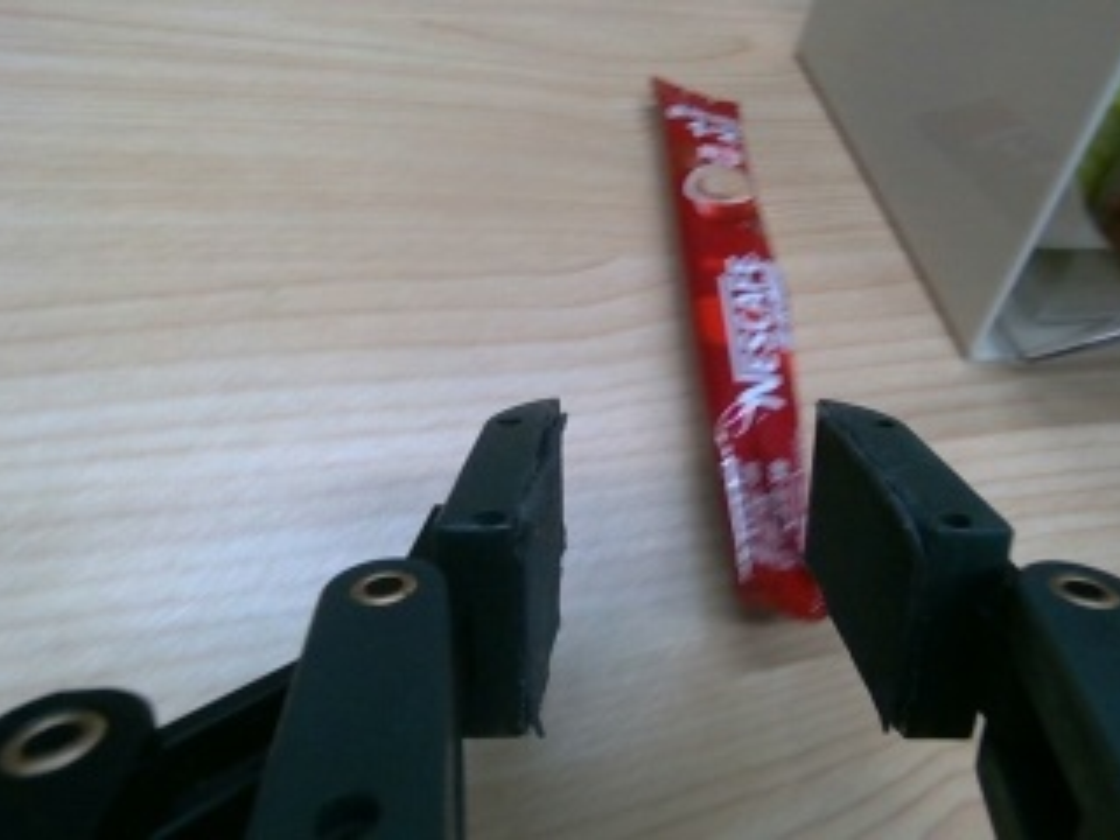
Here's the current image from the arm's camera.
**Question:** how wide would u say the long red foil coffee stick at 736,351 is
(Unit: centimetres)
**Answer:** 1.9 centimetres

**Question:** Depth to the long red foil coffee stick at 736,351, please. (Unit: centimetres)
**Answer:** 14.5 centimetres

